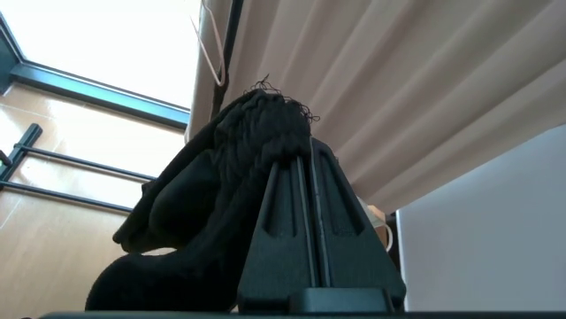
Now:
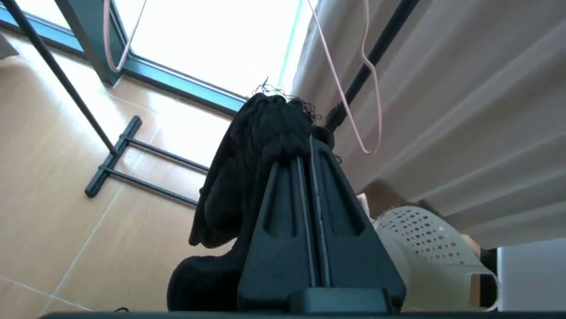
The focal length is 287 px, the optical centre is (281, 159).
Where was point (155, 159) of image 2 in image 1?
[61, 166]
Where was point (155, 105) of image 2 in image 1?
[56, 112]
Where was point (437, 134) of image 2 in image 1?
[321, 107]
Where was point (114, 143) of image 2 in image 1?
[8, 154]
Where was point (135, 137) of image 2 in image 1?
[35, 146]
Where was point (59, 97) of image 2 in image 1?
out of view
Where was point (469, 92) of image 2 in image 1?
[334, 66]
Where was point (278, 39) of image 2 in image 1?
[180, 39]
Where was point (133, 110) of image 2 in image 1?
[29, 118]
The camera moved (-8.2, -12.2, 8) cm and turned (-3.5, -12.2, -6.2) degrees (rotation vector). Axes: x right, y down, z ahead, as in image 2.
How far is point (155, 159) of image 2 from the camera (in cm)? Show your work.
Same point in image 1: (61, 166)
Lens distortion: small
Without the rotation = (61, 166) rotated by (3.5, 12.2, 6.2) degrees = (146, 131)
Shift in y = 131 - 159 = -28 px
Pixels from centre = 131 - 159 = -28 px
Depth = (focal length × move down - pixels from centre × move ahead) / shift = (287 × (-12.2) - (-28) × 8) / (-28) = (-3501.4 - (-224)) / (-28) = -3277.4 / (-28) = 117.0 cm
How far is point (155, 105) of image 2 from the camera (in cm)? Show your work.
Same point in image 1: (56, 112)
Lens distortion: small
Without the rotation = (56, 112) rotated by (3.5, 12.2, 6.2) degrees = (146, 82)
Shift in y = 82 - 105 = -23 px
Pixels from centre = 82 - 159 = -77 px
Depth = (focal length × move down - pixels from centre × move ahead) / shift = (287 × (-12.2) - (-77) × 8) / (-23) = (-3501.4 - (-616)) / (-23) = -2885.4 / (-23) = 125.5 cm
